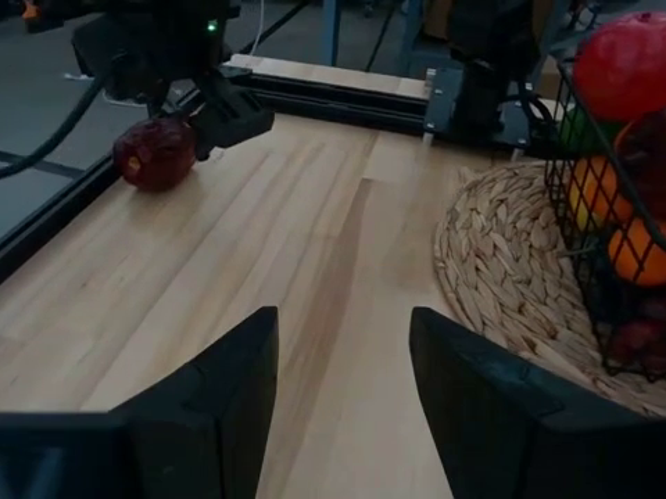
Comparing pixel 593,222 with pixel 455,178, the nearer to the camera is pixel 593,222.
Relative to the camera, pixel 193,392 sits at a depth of 6 cm.
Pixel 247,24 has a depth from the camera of 346 cm.
